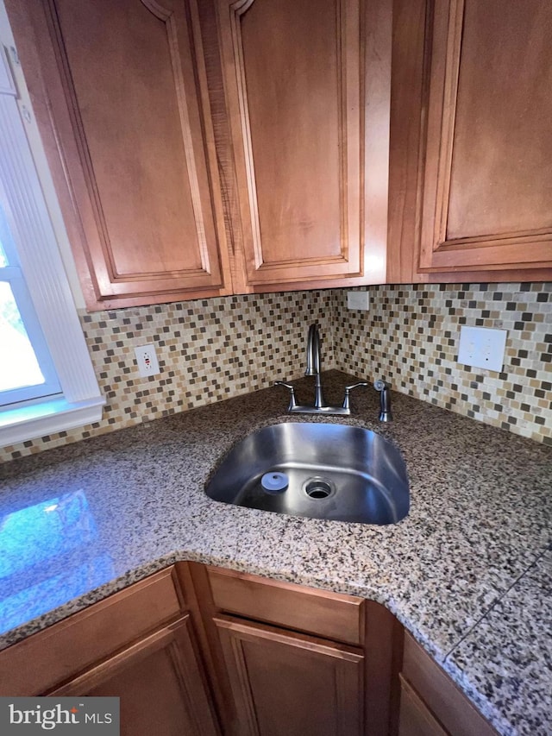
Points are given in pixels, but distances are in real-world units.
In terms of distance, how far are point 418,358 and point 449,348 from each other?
0.12 m

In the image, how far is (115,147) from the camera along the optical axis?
2.43 feet

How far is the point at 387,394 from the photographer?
1.05m

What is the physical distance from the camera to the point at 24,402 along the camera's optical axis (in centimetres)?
104

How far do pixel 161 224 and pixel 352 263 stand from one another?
0.50 meters

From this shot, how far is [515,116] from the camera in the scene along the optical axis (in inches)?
20.8

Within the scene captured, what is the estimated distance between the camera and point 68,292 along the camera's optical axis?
971 mm

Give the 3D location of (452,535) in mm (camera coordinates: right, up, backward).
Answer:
(341, -323, -619)

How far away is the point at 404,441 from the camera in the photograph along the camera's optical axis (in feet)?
3.08

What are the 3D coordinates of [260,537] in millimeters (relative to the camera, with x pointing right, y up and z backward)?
(-33, -350, -663)

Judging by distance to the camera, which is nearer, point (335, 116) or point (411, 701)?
point (411, 701)

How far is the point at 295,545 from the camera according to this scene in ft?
2.08

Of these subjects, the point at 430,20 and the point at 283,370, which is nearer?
the point at 430,20

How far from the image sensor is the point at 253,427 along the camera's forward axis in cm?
111

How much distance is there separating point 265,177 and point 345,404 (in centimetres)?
74

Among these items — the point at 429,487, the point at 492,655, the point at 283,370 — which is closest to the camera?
the point at 492,655

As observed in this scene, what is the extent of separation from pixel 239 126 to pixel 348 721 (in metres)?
1.42

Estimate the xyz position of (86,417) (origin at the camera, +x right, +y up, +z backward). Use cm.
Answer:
(-64, -17, -108)

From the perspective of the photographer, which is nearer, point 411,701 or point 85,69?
point 411,701

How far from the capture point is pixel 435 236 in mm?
676

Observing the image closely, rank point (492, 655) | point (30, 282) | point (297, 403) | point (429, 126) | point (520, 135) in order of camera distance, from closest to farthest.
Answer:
point (492, 655)
point (520, 135)
point (429, 126)
point (30, 282)
point (297, 403)

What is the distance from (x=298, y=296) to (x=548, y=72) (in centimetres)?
94

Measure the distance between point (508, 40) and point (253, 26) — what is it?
553 mm
